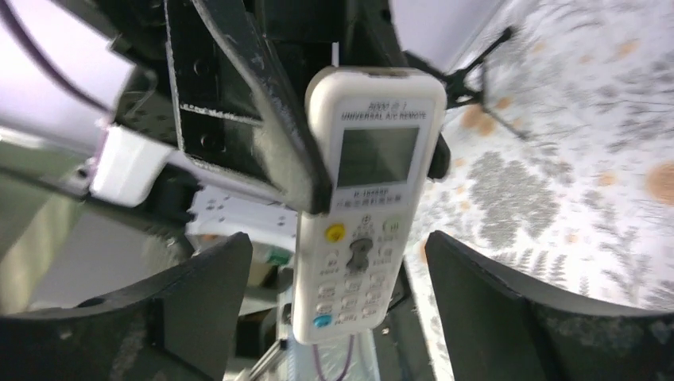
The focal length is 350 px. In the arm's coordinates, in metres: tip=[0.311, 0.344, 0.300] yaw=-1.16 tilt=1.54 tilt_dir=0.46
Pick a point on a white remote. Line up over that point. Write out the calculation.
White remote: at (375, 107)
Where the gripper would land: (667, 329)
Error right in the picture ≈ 0.058 m (as if seen from straight overhead; perspective puts the point's pixel left of the landing spot)
Error up in the picture ≈ 0.013 m
Picture right, in the arm's axes = (cos(yaw), sin(yaw)) = (cos(-1.16), sin(-1.16)) = (0.399, -0.917)
Picture up, in the arm's axes = (-sin(yaw), cos(yaw)) = (0.917, 0.399)
Move = error right × picture right + error up × picture up = 0.058 × (0.399, -0.917) + 0.013 × (0.917, 0.399) = (0.035, -0.048) m
Goal = tip + move = (0.311, 0.344) + (0.035, -0.048) = (0.346, 0.296) m
Distance to move = √(0.035² + (-0.048)²) = 0.059 m
Lined up to begin with (within 0.02 m)? 0.059 ≥ 0.02, so no
